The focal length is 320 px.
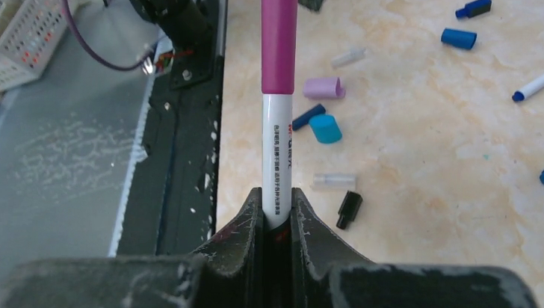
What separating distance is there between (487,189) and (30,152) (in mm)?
633

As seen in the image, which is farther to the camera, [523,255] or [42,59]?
[42,59]

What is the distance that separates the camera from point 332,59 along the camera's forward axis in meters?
0.39

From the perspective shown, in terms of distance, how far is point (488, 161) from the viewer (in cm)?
25.8

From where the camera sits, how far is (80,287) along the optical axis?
33 millimetres

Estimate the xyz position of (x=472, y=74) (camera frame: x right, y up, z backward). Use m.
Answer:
(0.196, 0.078, -0.302)

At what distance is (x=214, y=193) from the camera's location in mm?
359

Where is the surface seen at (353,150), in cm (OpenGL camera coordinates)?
(8.0, 0.3, -31.5)

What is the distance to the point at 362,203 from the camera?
28.5 centimetres

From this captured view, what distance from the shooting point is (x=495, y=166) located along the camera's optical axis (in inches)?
10.01

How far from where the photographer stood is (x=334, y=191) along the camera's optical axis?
302mm

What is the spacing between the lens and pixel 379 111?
0.32 m

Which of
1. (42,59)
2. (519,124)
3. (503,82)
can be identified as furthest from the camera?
(42,59)

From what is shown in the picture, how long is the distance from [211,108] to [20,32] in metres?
0.49

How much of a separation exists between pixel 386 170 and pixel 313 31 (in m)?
0.23

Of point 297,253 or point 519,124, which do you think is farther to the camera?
point 519,124

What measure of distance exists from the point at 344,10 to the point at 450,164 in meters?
0.26

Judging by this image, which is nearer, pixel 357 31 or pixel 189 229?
pixel 189 229

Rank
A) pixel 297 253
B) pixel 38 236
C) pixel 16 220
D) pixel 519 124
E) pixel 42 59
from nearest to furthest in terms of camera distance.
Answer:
pixel 297 253 < pixel 519 124 < pixel 38 236 < pixel 16 220 < pixel 42 59

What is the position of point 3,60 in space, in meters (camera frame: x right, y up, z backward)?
(-0.497, 0.173, -0.619)

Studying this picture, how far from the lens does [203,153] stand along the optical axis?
0.39 metres

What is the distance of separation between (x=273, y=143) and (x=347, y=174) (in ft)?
0.67

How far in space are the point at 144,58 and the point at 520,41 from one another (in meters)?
0.52
